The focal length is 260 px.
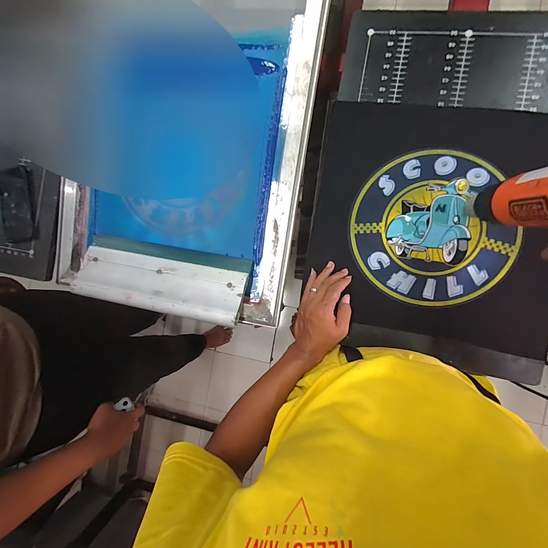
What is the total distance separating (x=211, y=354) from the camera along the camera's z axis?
1492mm

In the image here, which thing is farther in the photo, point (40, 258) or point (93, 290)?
point (40, 258)

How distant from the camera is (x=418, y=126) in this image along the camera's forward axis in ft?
1.580

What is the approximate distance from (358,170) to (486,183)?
209 millimetres

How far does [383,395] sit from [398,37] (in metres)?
0.593

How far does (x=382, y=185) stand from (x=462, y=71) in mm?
229

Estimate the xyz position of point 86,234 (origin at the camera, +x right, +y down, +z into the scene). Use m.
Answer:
(-0.390, -0.080, 0.542)

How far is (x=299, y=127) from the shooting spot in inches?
17.38

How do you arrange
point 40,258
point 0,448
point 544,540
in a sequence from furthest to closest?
point 40,258, point 0,448, point 544,540

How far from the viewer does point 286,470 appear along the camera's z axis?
0.218 meters

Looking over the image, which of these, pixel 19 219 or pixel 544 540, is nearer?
pixel 544 540

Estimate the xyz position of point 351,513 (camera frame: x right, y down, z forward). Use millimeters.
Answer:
(53, 164, 176)

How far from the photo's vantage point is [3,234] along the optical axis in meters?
0.596

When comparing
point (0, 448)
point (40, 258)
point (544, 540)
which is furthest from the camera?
point (40, 258)

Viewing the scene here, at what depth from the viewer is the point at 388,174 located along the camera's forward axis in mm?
473

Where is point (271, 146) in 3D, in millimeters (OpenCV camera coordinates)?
(-5, -229, 481)

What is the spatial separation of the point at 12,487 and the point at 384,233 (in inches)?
28.65

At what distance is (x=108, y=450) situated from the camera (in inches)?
22.61

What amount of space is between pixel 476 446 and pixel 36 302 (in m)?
0.944

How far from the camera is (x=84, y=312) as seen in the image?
83.0 centimetres

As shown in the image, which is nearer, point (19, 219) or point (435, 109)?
point (435, 109)

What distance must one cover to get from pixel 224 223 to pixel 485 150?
47.5cm

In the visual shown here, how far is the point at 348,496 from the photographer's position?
187 mm
